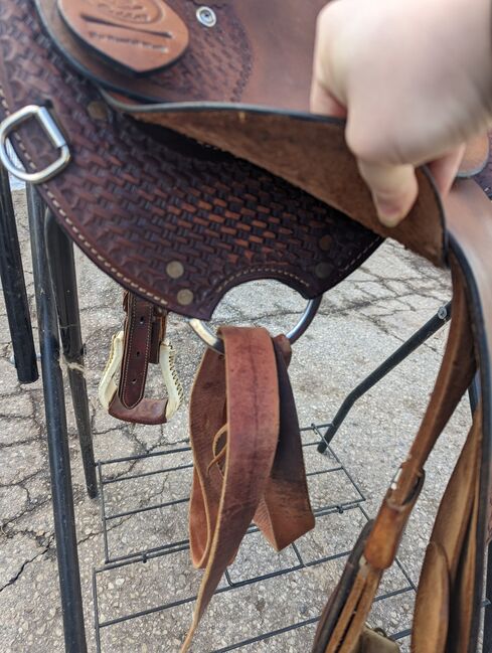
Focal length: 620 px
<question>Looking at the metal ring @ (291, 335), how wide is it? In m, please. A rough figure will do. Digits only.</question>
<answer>0.10</answer>
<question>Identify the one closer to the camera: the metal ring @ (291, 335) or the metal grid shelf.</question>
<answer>metal ring</answer>
